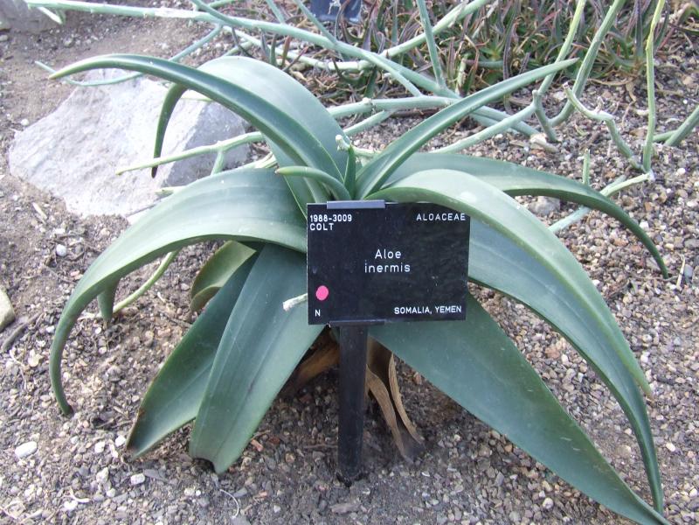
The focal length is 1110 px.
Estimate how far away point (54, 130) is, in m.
1.224
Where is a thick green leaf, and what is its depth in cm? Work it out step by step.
Location: (539, 285)
Endpoints: (439, 170), (660, 503)
Apparent span = √((660 − 439)² + (503 − 170)²) = 400 px
Actual span ≈ 26.6 cm
Distance = focal length × actual span / apparent span = 1110 × 26.6 / 400 = 73.8 cm
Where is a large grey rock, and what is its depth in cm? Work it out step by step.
Location: (115, 144)
Endpoints: (10, 162), (243, 127)
Apparent span = √((243 − 10)² + (162 − 127)²) = 236 px
Actual span ≈ 25.3 cm
Distance = focal length × actual span / apparent span = 1110 × 25.3 / 236 = 119.0 cm
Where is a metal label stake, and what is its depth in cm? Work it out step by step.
Location: (380, 287)
Endpoints: (338, 476), (404, 206)
Apparent span = √((404 − 338)² + (476 − 206)²) = 278 px
Actual span ≈ 17.9 cm
Distance = focal length × actual span / apparent span = 1110 × 17.9 / 278 = 71.5 cm
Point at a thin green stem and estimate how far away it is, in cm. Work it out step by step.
Location: (137, 74)
Endpoints: (64, 81), (219, 32)
Apparent span = √((219 − 64)² + (81 − 32)²) = 163 px
Actual span ≈ 16.3 cm
Distance = focal length × actual span / apparent span = 1110 × 16.3 / 163 = 111.0 cm
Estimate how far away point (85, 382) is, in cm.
92.9
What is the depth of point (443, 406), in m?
0.907
